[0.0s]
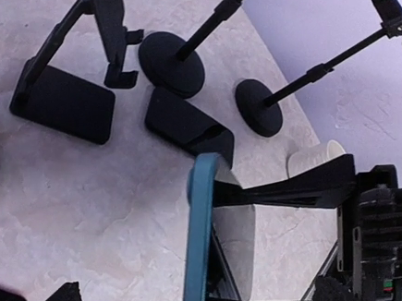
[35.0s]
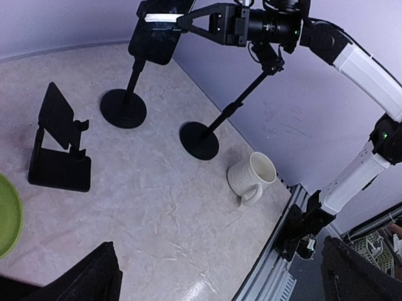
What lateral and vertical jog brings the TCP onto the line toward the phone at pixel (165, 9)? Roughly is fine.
8 centimeters left and 12 centimeters up in the gripper's own frame.

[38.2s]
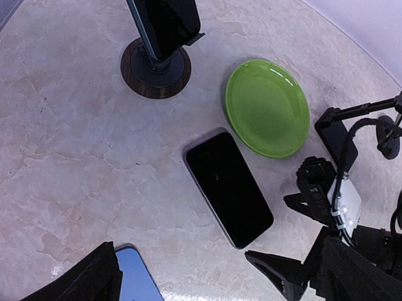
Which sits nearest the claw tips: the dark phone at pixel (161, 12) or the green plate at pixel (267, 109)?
Pretty sure it's the dark phone.

